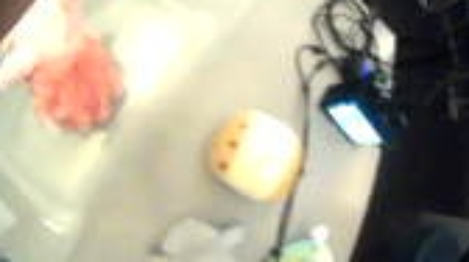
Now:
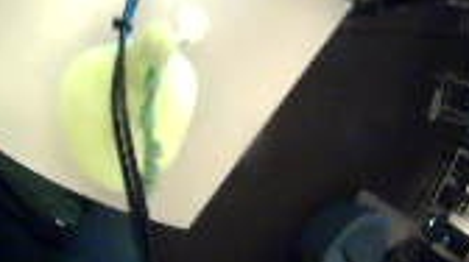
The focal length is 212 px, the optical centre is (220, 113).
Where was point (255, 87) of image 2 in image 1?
[339, 227]
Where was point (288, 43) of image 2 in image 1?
[352, 193]
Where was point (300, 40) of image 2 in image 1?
[358, 187]
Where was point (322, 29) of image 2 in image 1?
[369, 170]
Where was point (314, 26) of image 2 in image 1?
[364, 173]
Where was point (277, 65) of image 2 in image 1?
[349, 209]
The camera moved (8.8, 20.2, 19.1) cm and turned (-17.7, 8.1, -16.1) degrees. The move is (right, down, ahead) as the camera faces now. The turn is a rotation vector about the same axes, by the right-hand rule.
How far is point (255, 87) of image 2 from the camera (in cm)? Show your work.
Same point in image 1: (339, 227)
Lens distortion: too large to triangulate
Depth ≈ 28.1 cm
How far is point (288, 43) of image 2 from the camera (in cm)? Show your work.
Same point in image 1: (352, 193)
Lens distortion: too large to triangulate
Depth ≈ 27.5 cm
